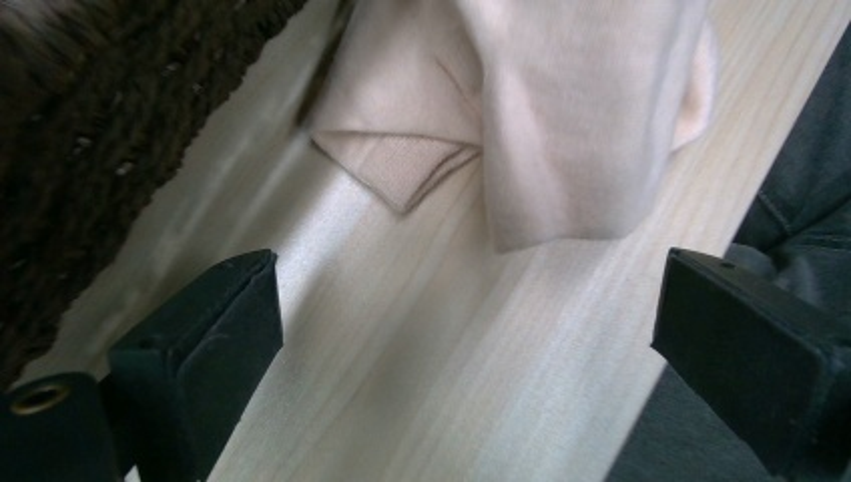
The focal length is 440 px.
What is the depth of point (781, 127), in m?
0.155
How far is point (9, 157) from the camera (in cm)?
7.3
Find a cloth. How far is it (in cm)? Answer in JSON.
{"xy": [556, 87], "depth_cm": 9.2}
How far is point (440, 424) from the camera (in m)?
0.130
